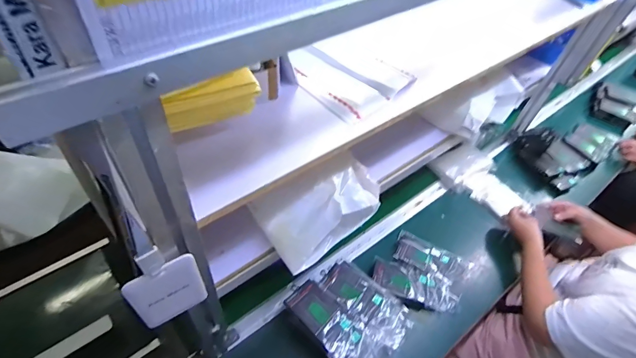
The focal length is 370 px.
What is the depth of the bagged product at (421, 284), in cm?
91.7
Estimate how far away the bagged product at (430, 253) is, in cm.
97.4
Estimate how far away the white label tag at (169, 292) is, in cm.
37.7
